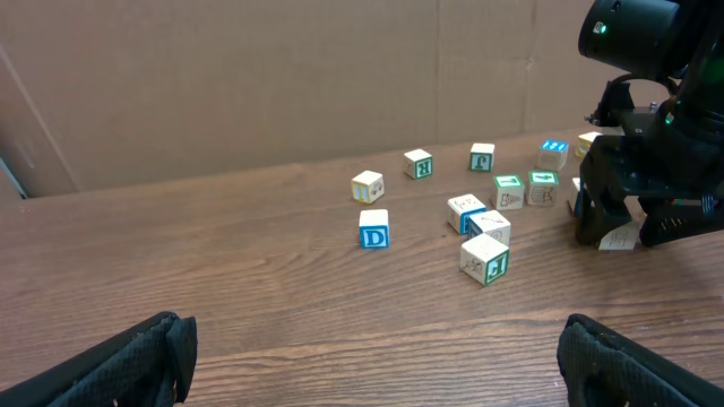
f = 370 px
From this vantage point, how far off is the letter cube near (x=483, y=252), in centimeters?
33 cm
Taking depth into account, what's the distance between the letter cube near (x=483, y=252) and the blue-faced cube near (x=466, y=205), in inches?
3 in
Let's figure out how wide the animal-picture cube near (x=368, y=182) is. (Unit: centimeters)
4 cm
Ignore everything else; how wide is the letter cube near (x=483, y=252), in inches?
2 in
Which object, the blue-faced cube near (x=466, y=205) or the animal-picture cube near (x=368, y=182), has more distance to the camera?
The animal-picture cube
